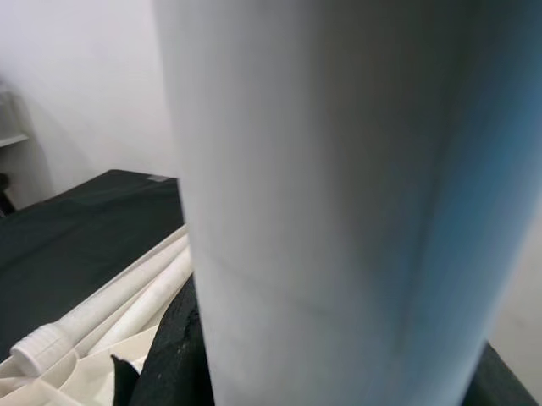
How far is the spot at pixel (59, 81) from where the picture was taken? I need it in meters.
About 0.770 m from the camera.
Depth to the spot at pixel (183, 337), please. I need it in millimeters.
Roughly 67 mm.
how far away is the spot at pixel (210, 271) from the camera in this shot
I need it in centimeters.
6.2 cm from the camera.
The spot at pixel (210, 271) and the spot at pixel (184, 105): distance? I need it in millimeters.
Just about 29 mm.
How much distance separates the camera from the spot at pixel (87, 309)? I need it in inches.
The spot at pixel (87, 309) sits about 14.9 in away.
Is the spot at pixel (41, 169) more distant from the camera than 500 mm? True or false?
true
